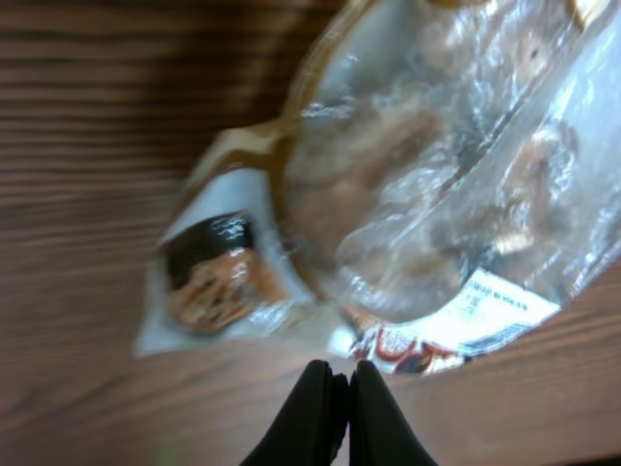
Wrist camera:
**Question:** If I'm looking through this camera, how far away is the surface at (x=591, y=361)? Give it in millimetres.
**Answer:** 219 millimetres

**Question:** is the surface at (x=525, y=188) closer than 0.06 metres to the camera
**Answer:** no

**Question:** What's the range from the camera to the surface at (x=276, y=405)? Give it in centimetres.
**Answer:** 21.1 centimetres

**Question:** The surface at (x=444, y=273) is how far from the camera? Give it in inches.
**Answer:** 4.2 inches

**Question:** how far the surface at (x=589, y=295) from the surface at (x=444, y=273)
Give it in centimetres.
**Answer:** 12.0 centimetres

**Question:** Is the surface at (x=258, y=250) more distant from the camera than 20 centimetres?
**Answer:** no

